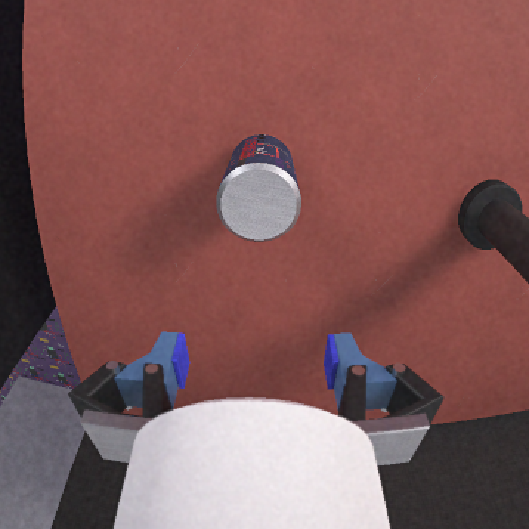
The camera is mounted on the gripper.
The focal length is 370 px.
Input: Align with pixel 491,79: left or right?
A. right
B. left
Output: A
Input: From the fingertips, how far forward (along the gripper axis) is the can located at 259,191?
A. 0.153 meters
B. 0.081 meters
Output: A
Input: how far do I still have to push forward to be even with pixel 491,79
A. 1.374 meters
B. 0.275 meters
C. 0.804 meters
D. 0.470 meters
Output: B
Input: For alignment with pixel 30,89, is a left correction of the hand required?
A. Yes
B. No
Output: A
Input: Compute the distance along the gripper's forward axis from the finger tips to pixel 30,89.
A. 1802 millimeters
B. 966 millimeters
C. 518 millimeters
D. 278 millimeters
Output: D
